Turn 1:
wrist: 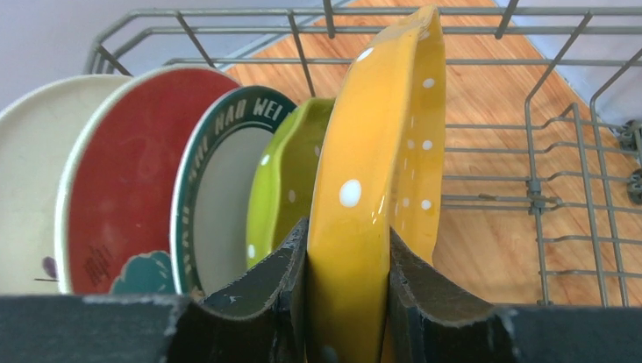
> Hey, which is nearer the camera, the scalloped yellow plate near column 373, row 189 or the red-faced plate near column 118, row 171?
the scalloped yellow plate
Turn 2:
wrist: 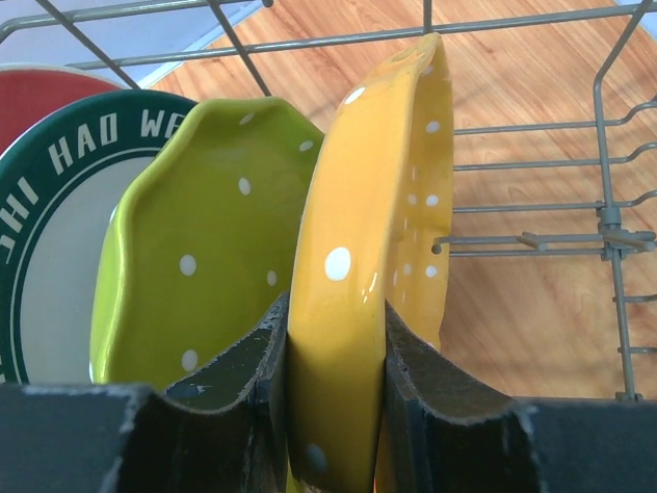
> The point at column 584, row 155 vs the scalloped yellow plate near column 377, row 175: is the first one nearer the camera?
no
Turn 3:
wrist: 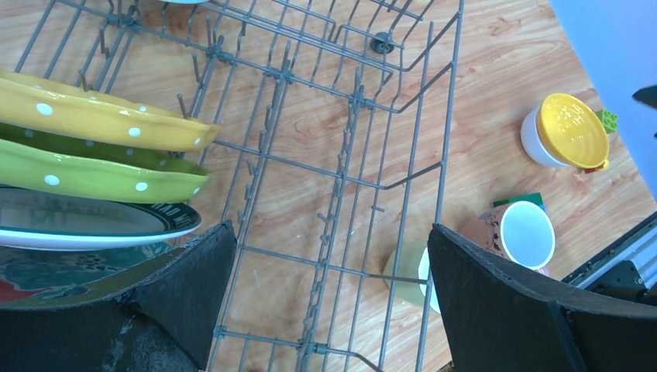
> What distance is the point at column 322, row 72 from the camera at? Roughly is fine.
approximately 48 centimeters
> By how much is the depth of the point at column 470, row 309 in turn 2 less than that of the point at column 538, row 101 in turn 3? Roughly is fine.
29 centimeters
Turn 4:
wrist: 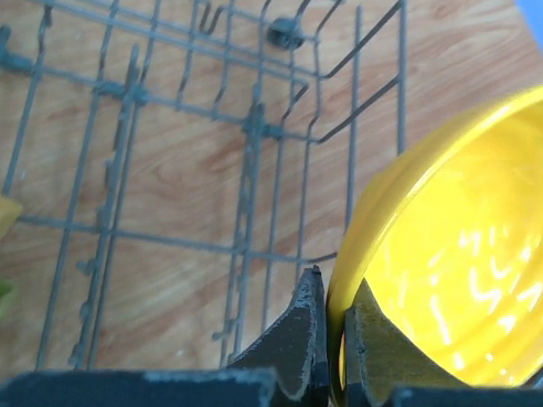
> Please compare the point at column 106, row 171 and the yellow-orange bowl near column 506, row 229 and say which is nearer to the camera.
the yellow-orange bowl near column 506, row 229
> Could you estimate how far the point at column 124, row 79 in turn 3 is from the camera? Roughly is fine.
approximately 40 centimeters
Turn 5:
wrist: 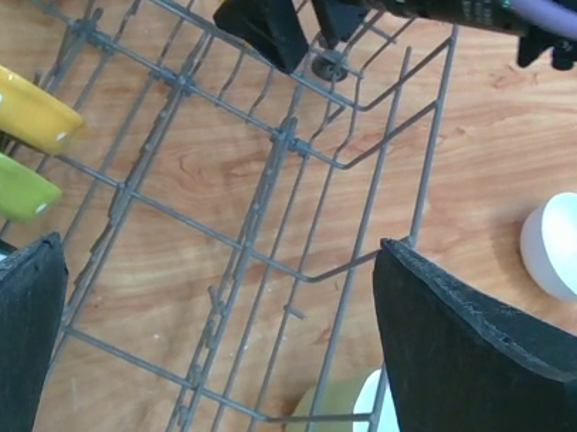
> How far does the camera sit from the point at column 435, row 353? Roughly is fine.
approximately 11 centimeters
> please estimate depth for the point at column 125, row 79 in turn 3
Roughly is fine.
approximately 40 centimeters
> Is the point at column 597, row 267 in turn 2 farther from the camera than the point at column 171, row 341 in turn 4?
no
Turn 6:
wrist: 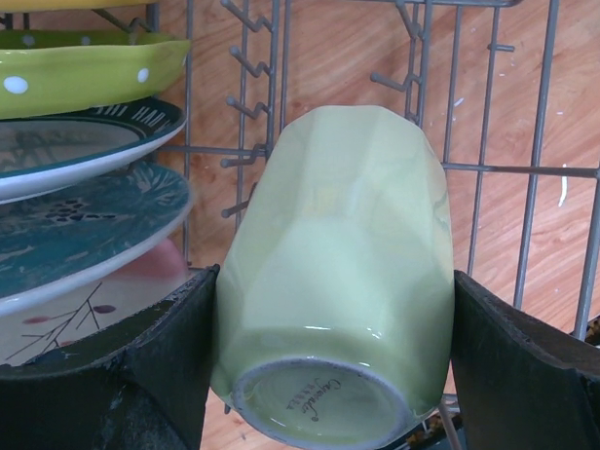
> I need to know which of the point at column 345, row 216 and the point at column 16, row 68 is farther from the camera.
the point at column 16, row 68
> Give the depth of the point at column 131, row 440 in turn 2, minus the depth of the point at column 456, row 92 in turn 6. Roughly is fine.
-28 centimeters
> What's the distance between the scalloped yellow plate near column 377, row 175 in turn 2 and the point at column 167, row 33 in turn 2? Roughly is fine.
approximately 38 centimeters
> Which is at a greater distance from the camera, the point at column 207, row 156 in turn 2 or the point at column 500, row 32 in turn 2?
the point at column 500, row 32 in turn 2
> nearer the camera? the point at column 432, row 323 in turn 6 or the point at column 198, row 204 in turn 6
the point at column 432, row 323 in turn 6
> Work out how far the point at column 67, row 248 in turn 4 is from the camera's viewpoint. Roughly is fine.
approximately 37 centimeters
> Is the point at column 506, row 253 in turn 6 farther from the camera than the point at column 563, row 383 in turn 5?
yes
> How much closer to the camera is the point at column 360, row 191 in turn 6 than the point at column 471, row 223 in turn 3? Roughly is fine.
34 centimeters
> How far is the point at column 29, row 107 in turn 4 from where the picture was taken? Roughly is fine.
approximately 39 centimeters
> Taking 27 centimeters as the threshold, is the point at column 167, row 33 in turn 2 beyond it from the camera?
yes
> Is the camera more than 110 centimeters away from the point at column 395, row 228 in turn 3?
no
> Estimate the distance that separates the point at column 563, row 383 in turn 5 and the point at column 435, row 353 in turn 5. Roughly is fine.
approximately 4 centimeters
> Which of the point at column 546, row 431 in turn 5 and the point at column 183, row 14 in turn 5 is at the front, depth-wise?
the point at column 546, row 431 in turn 5
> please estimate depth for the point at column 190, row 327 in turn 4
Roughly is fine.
approximately 39 centimeters
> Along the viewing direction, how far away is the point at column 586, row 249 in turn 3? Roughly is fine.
approximately 55 centimeters
